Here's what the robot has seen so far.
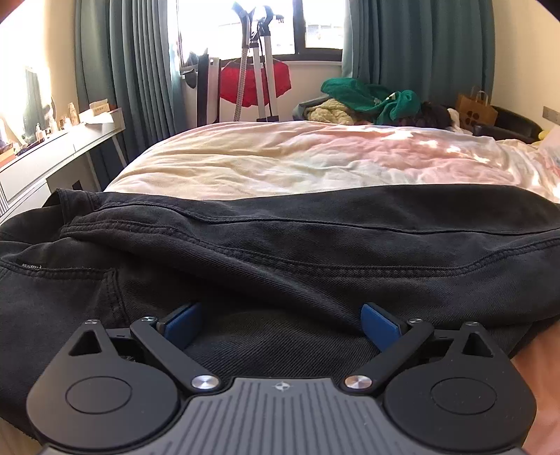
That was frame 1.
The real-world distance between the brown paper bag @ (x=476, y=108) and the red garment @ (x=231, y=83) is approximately 159 centimetres.
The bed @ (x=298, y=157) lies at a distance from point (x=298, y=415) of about 45 centimetres.
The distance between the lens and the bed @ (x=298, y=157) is 46 centimetres.
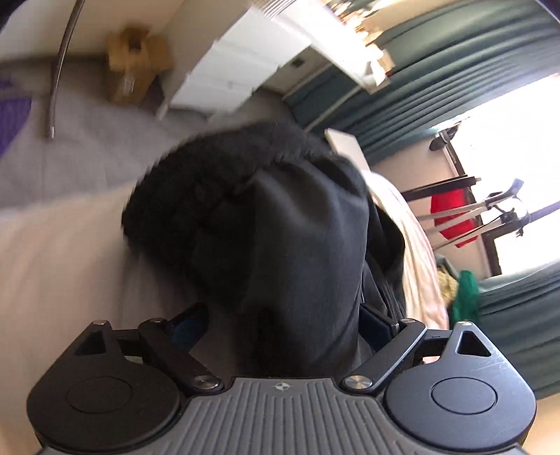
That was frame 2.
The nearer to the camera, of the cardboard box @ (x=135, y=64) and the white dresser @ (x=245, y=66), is the cardboard box.
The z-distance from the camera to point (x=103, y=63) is 79 centimetres.
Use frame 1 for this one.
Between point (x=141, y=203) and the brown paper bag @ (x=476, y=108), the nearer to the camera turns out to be point (x=141, y=203).
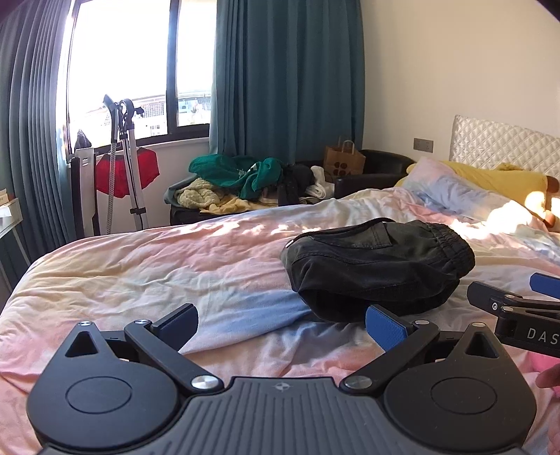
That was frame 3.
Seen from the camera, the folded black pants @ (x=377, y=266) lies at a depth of 40 centimetres.
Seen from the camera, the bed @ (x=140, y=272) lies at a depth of 53 centimetres.
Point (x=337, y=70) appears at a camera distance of 182 centimetres.
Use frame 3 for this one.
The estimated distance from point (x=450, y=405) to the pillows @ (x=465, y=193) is 118 centimetres.
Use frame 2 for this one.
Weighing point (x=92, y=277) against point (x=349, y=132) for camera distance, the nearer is point (x=92, y=277).
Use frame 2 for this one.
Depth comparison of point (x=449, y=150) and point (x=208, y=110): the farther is point (x=449, y=150).
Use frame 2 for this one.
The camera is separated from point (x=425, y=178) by 158 centimetres.
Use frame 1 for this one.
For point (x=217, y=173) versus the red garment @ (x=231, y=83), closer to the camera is point (x=217, y=173).
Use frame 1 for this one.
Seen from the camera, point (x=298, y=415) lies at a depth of 5 centimetres.
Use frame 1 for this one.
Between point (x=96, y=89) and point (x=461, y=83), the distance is 269 centimetres.
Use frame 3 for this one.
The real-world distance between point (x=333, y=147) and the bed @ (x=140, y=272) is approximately 173 centimetres.
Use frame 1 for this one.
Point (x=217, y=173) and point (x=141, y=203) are 19 centimetres apart.
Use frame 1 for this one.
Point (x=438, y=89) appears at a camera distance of 141 centimetres.
